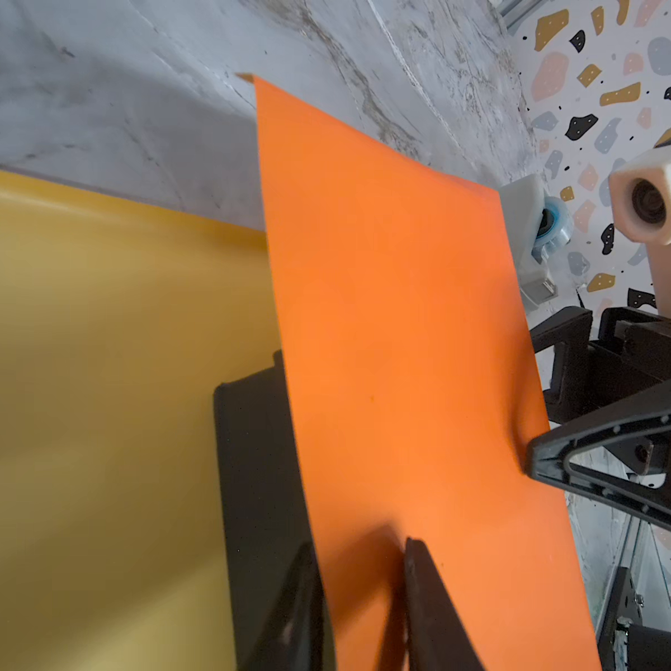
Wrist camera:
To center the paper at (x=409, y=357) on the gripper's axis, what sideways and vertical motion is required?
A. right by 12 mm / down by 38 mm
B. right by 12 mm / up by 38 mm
B
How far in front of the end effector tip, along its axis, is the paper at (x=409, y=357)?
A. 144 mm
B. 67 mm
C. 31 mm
C
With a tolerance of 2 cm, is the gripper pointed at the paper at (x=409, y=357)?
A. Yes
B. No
B
